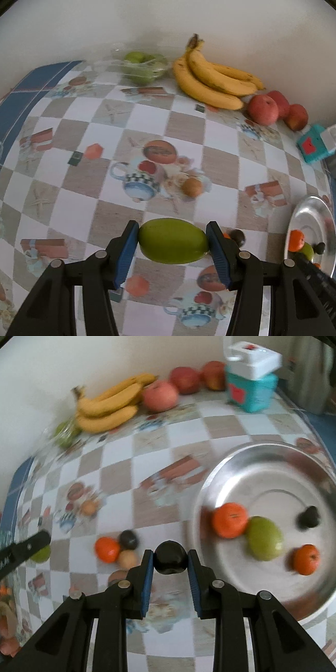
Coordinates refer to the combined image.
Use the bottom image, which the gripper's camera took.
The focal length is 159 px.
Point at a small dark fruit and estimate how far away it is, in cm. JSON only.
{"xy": [169, 557], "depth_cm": 10.9}
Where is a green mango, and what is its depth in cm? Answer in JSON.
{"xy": [264, 538], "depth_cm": 13.5}
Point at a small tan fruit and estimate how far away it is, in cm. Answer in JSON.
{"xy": [127, 559], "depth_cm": 17.8}
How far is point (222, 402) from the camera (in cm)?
24.9
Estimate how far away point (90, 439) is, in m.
0.312
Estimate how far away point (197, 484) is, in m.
0.206
